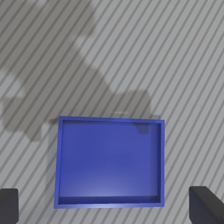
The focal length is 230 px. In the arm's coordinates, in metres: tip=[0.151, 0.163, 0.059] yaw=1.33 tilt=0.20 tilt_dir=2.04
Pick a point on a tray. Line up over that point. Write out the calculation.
Tray: pixel (109, 163)
Going straight down, the gripper lands at: (98, 175)
Gap right in the picture ≈ 0.013 m
Gap up in the picture ≈ 0.011 m
Picture right, in the arm's axes = (cos(yaw), sin(yaw)) = (cos(1.33), sin(1.33)) = (0.238, 0.971)
Picture up, in the arm's axes = (-sin(yaw), cos(yaw)) = (-0.971, 0.238)
Move = gap right · picture right + gap up · picture up = 0.013 · (0.238, 0.971) + 0.011 · (-0.971, 0.238) = (-0.008, 0.015) m
Goal = tip + move = (0.151, 0.163) + (-0.008, 0.015) = (0.143, 0.178) m
Distance to move = √((-0.008)² + 0.015²) = 0.017 m
Lined up before the move (within 0.02 m)? 0.017 < 0.02, so yes
